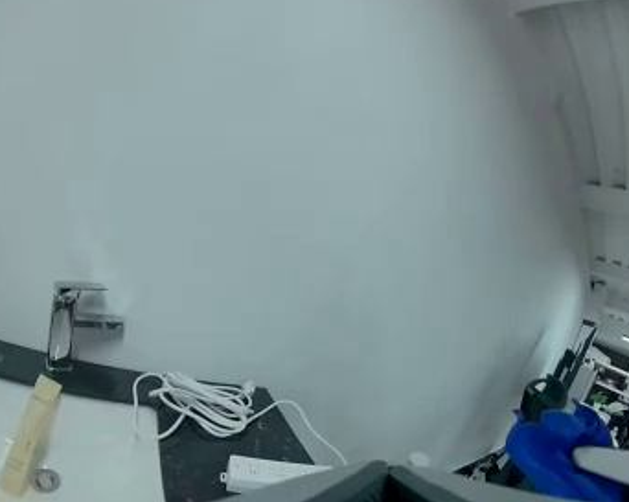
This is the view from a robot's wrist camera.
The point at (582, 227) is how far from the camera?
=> 269 cm
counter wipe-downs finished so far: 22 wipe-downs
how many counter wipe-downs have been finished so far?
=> 22 wipe-downs have been finished so far.
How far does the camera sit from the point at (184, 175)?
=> 89 cm
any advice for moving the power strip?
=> keep it dry and away from the sink
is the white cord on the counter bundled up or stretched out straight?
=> mostly bundled up in loops
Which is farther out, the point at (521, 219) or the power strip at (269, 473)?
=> the point at (521, 219)
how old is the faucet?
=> can't tell from the photo
